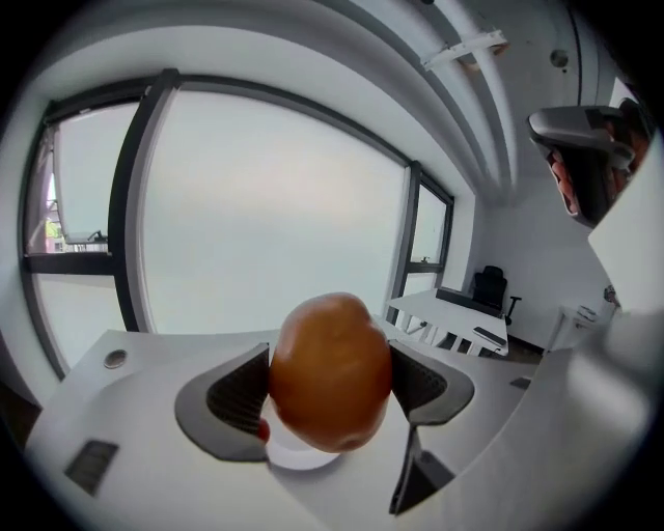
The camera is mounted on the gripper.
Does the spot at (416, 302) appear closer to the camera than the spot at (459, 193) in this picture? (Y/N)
Y
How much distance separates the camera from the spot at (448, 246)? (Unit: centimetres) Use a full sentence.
The range from the camera to the spot at (448, 246) is 157.0 centimetres.
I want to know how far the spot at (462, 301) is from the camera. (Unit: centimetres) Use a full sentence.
The distance from the camera to the spot at (462, 301) is 82.7 centimetres.
